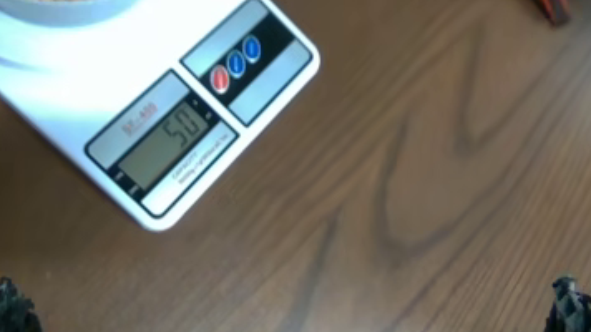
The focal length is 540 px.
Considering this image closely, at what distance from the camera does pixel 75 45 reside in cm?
27.6

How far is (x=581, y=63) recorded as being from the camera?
16.80 inches

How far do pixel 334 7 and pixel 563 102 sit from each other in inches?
7.59

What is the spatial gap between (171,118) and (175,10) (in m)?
0.066

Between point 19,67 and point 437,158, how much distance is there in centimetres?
25.9

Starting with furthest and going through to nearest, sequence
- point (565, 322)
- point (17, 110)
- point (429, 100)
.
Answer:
point (429, 100)
point (17, 110)
point (565, 322)

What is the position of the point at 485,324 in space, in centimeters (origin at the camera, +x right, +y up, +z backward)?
(11.9, -9.9, -34.3)

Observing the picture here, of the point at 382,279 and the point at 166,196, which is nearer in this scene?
the point at 166,196

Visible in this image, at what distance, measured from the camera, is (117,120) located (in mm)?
288

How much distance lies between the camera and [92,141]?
28.1 cm

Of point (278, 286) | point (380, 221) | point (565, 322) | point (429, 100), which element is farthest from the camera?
point (429, 100)

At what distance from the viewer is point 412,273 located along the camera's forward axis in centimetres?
33.8

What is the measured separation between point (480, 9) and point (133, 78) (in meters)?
0.271

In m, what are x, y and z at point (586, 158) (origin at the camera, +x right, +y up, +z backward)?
(0.218, 0.006, -0.402)

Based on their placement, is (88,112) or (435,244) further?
(435,244)

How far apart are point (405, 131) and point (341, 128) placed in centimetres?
4.7

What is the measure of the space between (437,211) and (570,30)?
20.9 centimetres

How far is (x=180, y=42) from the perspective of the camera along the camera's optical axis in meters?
0.308

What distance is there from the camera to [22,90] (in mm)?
275

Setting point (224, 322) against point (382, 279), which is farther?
point (382, 279)

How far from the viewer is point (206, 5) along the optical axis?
12.56 inches

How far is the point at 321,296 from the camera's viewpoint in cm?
31.8

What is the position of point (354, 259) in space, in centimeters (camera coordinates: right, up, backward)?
(3.5, -5.6, -32.9)
